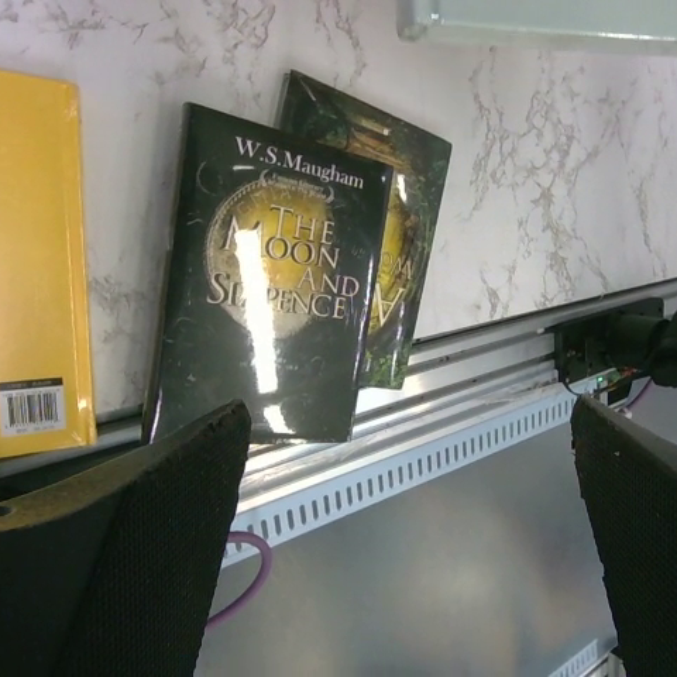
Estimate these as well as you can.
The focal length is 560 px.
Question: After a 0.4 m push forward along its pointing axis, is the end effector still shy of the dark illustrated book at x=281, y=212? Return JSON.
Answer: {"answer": false}

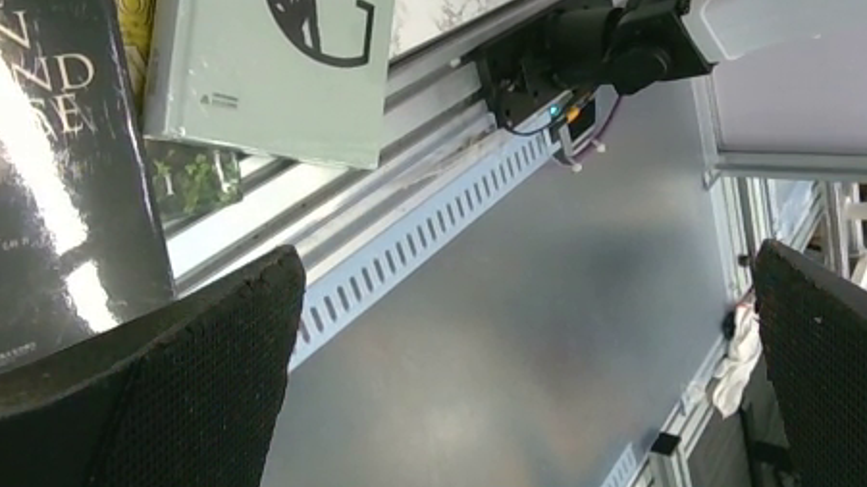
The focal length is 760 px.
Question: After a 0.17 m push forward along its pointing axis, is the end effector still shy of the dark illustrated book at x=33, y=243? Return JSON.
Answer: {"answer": false}

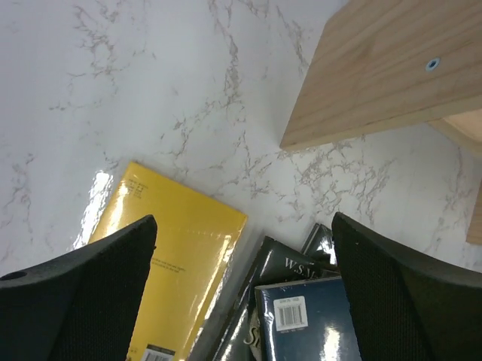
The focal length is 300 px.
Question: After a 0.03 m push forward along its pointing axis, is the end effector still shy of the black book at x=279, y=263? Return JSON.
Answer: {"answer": true}

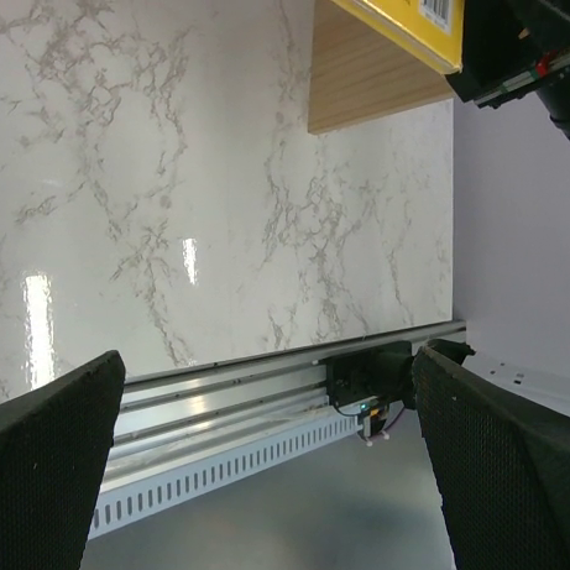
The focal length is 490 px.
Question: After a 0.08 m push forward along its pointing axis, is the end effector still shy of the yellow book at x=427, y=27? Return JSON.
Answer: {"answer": true}

